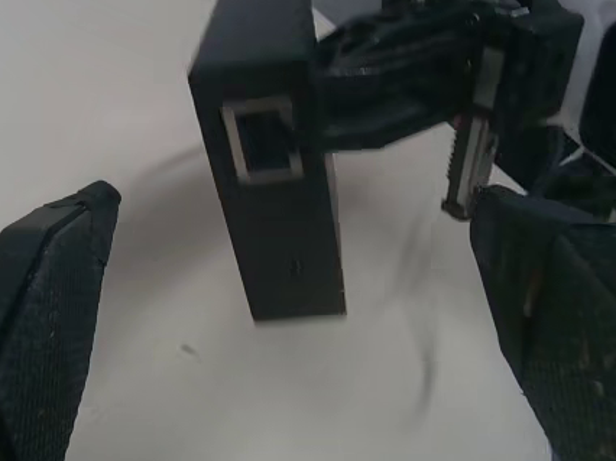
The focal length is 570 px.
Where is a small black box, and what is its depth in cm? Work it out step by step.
Position in the image: (256, 103)
Opposite edges: (209, 159), (320, 145)
Apparent size = √((320 − 209)² + (159 − 145)²) = 112 px
Real size ≈ 2.2 cm
Distance = focal length × real size / apparent size = 570 × 2.2 / 112 = 11.2 cm
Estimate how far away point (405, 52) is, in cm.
14.9
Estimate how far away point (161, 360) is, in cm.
19.7
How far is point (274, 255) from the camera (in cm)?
12.4
